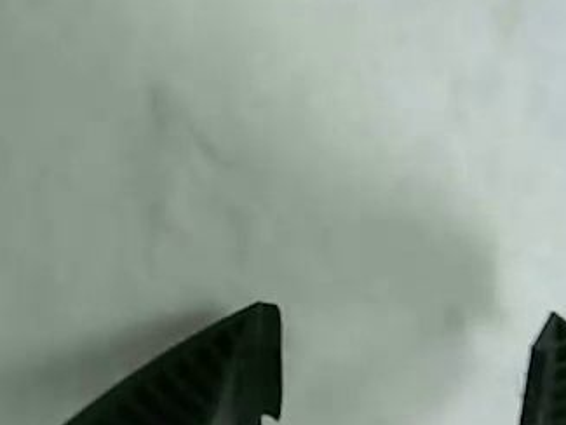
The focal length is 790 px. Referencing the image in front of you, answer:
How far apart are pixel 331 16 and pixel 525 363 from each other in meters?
0.068

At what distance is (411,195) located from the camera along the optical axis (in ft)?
0.440

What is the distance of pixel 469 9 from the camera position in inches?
5.26

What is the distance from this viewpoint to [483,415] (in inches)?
5.42

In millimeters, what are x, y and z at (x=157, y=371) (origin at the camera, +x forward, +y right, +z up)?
(110, -17, -22)

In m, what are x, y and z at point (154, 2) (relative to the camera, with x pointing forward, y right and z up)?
(0.127, -0.021, 0.034)

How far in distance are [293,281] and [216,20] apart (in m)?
0.045

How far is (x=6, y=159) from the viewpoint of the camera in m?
0.126

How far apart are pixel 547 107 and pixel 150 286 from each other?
0.243 feet

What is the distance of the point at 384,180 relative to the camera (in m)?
0.133

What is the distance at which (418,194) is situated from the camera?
134mm

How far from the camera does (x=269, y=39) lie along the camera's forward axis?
13.0 centimetres

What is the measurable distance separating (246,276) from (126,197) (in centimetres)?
2.3

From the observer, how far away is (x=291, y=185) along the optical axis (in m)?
0.131

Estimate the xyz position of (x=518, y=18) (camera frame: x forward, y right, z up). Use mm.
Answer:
(135, 40, 33)

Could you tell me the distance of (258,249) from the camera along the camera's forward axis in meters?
0.131

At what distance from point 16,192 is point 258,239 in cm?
3.9
